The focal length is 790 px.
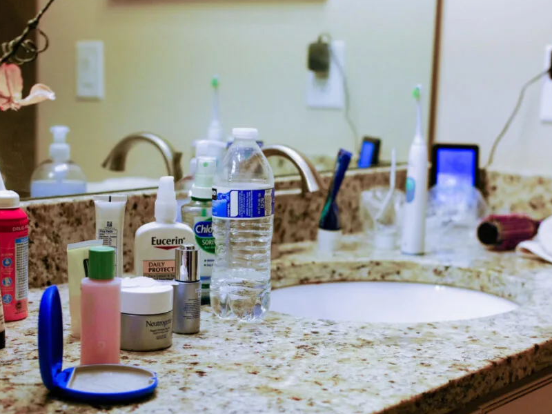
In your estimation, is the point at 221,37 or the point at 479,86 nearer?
the point at 221,37

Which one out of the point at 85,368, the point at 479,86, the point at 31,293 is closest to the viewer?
the point at 85,368

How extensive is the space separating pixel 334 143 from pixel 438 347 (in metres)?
0.87

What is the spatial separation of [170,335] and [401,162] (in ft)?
3.45

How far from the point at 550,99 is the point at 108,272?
3.89 ft

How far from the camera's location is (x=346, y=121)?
5.78 ft

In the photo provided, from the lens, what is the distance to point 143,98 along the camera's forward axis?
1.32 meters

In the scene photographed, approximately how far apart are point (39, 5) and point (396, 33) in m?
0.91

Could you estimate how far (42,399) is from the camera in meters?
0.73

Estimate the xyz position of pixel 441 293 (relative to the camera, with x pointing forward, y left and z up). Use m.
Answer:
(1.37, -0.29, -0.15)

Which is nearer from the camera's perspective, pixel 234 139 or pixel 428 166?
pixel 234 139

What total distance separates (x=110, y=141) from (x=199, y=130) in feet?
0.74

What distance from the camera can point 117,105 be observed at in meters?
1.28

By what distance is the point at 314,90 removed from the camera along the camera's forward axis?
1706 millimetres

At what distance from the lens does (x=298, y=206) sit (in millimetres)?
1494

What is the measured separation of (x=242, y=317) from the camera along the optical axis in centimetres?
103

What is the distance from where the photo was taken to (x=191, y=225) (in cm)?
108

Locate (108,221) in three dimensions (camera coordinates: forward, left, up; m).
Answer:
(0.98, 0.21, -0.02)

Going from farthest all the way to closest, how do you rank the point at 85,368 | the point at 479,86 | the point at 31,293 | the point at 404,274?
the point at 479,86
the point at 404,274
the point at 31,293
the point at 85,368

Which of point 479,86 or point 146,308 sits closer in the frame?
point 146,308

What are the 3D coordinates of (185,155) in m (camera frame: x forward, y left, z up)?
(1.36, 0.15, 0.09)

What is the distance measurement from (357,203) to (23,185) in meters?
0.75

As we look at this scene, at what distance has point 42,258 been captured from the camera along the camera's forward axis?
3.64 feet
